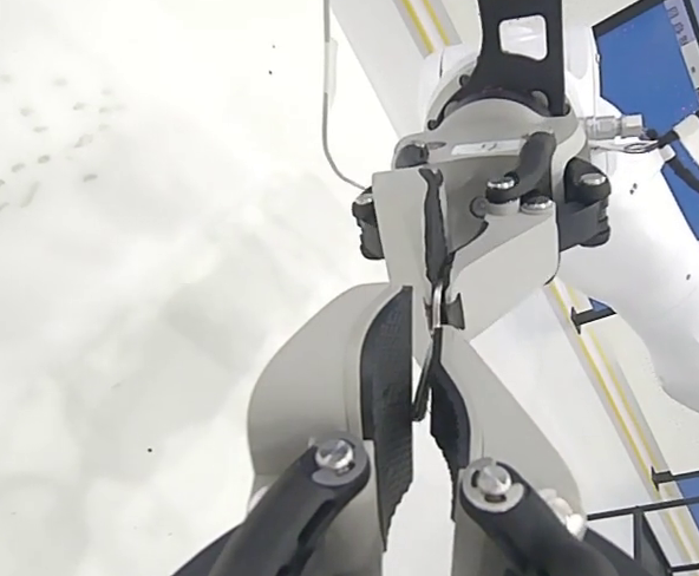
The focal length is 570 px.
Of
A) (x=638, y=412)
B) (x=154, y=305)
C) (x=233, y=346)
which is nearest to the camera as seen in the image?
(x=154, y=305)

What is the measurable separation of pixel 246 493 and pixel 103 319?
12.7 centimetres

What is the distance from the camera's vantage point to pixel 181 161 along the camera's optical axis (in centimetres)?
37.1

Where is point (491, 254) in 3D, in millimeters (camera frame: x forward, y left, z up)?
(150, -38, 9)

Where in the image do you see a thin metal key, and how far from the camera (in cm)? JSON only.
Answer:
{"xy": [435, 305], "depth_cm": 14.2}

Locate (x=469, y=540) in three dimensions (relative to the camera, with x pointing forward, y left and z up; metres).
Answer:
(0.083, -0.018, -0.039)

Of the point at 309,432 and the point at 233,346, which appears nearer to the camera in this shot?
the point at 309,432

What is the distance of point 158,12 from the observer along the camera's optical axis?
398 millimetres

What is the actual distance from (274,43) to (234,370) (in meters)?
0.302

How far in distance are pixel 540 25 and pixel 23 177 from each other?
0.245 m

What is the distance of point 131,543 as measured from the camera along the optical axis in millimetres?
269

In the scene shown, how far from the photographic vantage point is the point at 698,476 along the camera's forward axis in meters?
3.536

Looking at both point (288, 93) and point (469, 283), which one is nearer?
point (469, 283)

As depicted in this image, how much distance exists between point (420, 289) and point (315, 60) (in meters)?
0.472

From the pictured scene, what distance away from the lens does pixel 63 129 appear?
1.013ft

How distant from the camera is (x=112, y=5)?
36.7cm

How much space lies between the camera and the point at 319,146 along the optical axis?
1.704ft

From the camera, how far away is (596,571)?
0.066m
